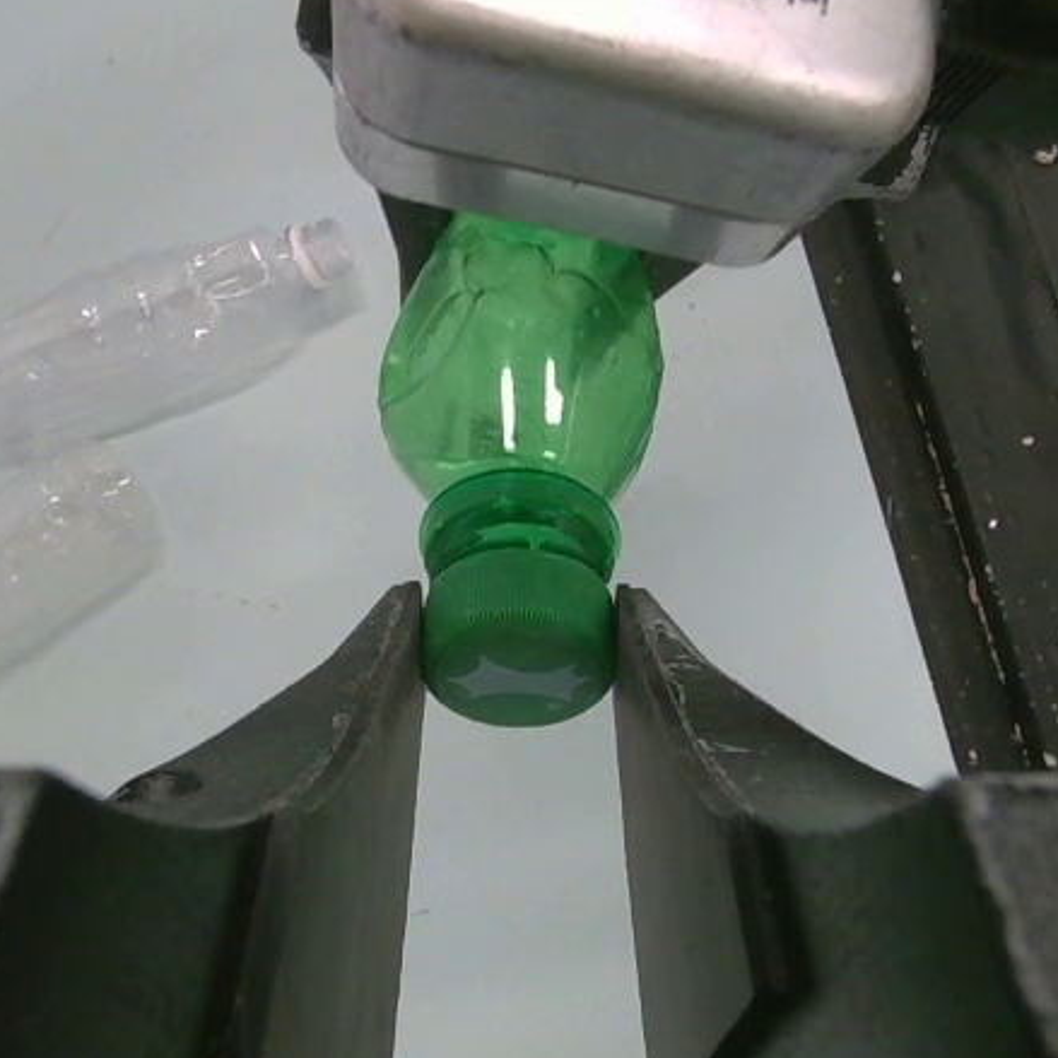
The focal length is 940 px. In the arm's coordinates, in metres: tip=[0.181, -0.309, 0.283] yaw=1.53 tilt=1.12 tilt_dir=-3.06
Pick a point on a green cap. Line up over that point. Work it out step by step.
Green cap: at (516, 618)
Where the gripper would land: (521, 610)
Offset right in the image ~ 0.003 m
Offset up in the image ~ -0.003 m
Image right, in the arm's axes = (cos(yaw), sin(yaw)) = (cos(1.53), sin(1.53)) = (0.041, 0.999)
Image up, in the arm's axes = (-sin(yaw), cos(yaw)) = (-0.999, 0.041)
Move = offset right * image right + offset up * image up = 0.003 * (0.041, 0.999) + (-0.003) * (-0.999, 0.041) = (0.003, 0.003) m
Goal = tip + move = (0.181, -0.309) + (0.003, 0.003) = (0.184, -0.306) m
Distance to move = sqrt(0.003**2 + 0.003**2) = 0.004 m
Lined up before moving (within 0.02 m)? 0.004 < 0.02, so yes
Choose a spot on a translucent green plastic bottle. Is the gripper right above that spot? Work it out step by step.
Translucent green plastic bottle: at (521, 369)
Where the gripper would land: (521, 610)
Offset right in the image ~ -0.002 m
Offset up in the image ~ 0.041 m
Image right, in the arm's axes = (cos(yaw), sin(yaw)) = (cos(1.53), sin(1.53)) = (0.041, 0.999)
Image up, in the arm's axes = (-sin(yaw), cos(yaw)) = (-0.999, 0.041)
Move = offset right * image right + offset up * image up = -0.002 * (0.041, 0.999) + 0.041 * (-0.999, 0.041) = (-0.041, 0.000) m
Goal = tip + move = (0.181, -0.309) + (-0.041, 0.000) = (0.140, -0.309) m
Distance to move = sqrt((-0.041)**2 + 0.000**2) = 0.041 m
Lined up (within 0.02 m)? 0.041 >= 0.02, so no
